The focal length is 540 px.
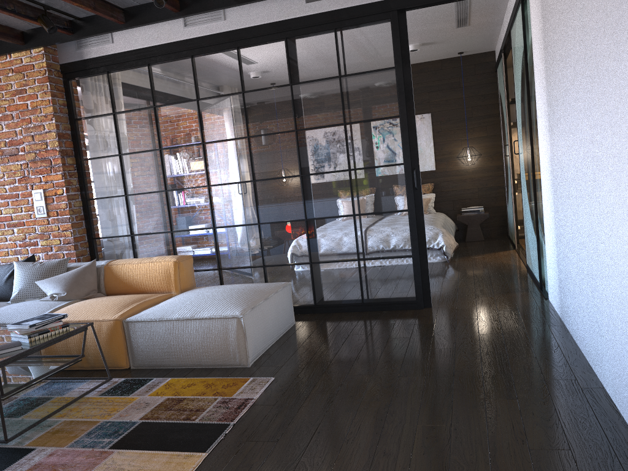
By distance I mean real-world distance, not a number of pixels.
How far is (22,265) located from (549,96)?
4295 millimetres

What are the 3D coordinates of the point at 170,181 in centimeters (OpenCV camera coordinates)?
(-129, -52, 490)

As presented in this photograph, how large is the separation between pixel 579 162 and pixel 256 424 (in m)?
2.08

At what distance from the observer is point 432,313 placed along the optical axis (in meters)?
4.28

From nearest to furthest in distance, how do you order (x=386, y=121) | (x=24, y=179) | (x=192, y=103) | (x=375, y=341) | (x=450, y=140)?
(x=375, y=341), (x=386, y=121), (x=192, y=103), (x=24, y=179), (x=450, y=140)

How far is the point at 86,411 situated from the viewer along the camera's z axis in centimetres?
301

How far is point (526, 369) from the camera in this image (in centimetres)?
294

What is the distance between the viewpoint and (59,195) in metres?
5.00

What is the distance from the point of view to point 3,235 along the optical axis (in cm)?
523

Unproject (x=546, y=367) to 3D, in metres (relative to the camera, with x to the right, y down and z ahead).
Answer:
(1.26, 0.69, 2.93)

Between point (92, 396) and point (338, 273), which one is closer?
point (92, 396)

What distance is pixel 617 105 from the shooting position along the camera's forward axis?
2.03 meters

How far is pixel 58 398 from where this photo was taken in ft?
10.7

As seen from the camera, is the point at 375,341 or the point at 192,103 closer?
the point at 375,341

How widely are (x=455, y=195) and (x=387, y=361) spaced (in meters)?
5.51

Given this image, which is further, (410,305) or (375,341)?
(410,305)

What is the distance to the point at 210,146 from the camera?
15.6ft

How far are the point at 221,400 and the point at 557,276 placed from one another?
2.43m

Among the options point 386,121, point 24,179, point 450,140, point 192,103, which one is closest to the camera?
point 386,121

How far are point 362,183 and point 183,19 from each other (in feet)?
6.79

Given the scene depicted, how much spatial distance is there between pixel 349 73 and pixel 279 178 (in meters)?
1.04

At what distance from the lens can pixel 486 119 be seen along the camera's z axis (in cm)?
808

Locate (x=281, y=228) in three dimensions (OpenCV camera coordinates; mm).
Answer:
(-283, -91, 4686)
